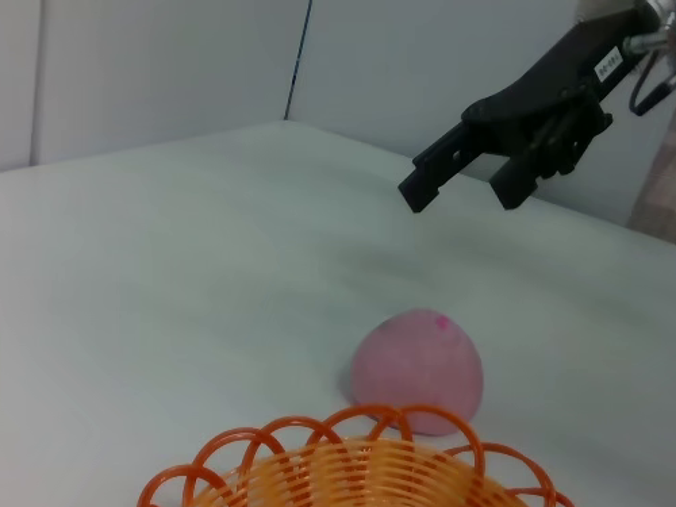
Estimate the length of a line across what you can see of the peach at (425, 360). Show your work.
True size ≈ 5.7 cm
Endpoints: (355, 351), (482, 369)
Apparent size = sqrt((482 - 355)^2 + (369 - 351)^2) = 128 px
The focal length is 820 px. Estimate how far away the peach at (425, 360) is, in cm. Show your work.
Depth = focal length * true size / apparent size = 820 * 5.7 / 128 = 36.5 cm
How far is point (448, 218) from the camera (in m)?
0.69
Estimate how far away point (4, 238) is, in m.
0.48
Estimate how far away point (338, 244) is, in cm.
58.1
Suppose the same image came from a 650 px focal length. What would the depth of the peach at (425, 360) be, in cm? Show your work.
Depth = focal length * true size / apparent size = 650 * 5.7 / 128 = 28.9 cm
